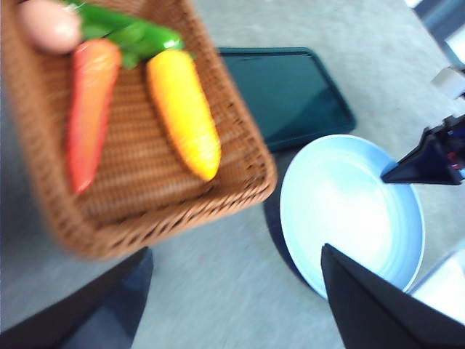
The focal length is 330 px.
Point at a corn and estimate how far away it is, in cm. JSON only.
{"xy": [184, 113], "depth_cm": 32.0}
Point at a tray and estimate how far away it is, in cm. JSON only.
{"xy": [287, 90], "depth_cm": 49.6}
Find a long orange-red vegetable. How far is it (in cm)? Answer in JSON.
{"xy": [89, 108], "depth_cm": 28.5}
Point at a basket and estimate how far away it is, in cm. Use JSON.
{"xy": [247, 155], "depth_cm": 33.2}
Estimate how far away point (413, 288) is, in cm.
43.6
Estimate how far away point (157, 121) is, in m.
0.350
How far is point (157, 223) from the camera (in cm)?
24.6
